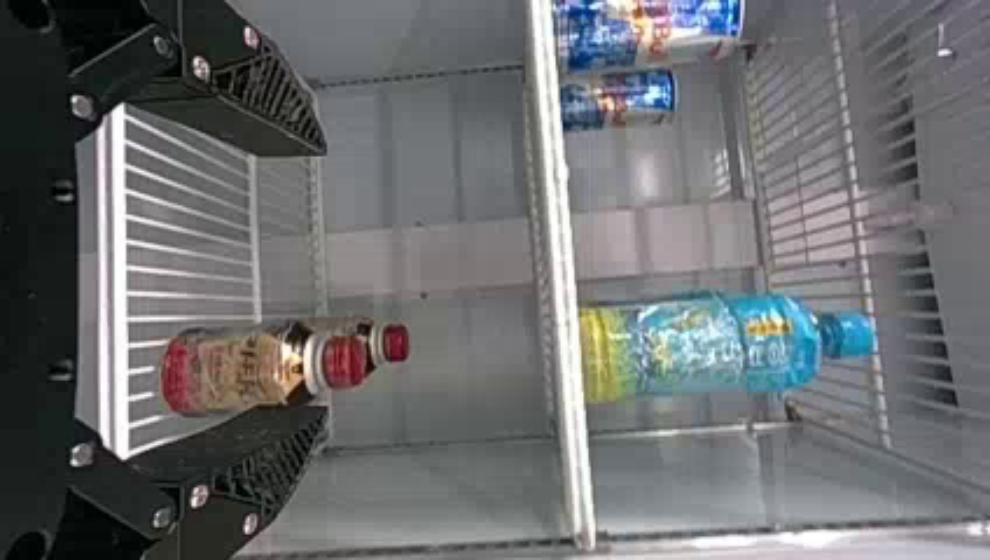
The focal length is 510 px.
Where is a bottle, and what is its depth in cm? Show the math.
Pixel: (696, 344)
Endpoints: (725, 297), (730, 388)
Size in the image = √((730 - 725)² + (388 - 297)²) = 91 px
Actual size ≈ 6.2 cm
Distance from the camera = focal length · actual size / size in the image = 510 · 6.2 / 91 = 34.7 cm
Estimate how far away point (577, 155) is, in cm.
67.0
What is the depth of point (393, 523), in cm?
39.1
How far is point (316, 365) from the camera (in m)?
0.35
